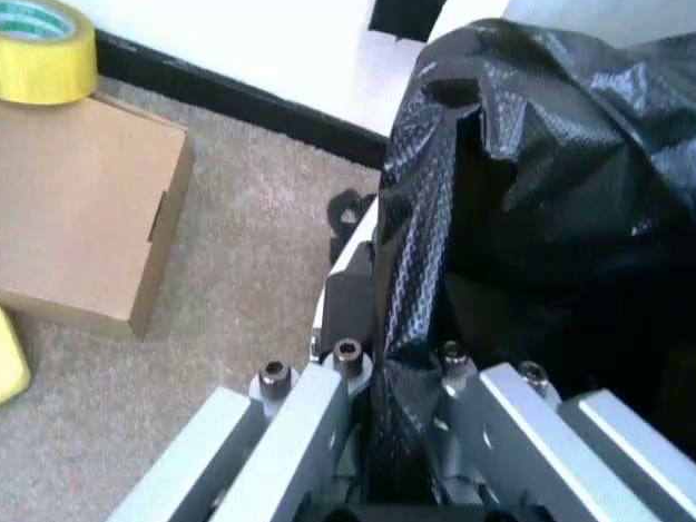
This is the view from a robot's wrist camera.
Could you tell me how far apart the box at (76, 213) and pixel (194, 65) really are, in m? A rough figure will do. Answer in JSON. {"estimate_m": 0.21}
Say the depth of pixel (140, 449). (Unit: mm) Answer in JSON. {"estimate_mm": 352}
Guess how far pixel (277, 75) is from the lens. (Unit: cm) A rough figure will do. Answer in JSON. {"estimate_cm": 47}
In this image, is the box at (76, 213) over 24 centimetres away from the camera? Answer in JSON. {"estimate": true}
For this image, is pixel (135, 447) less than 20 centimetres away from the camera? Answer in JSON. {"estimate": false}
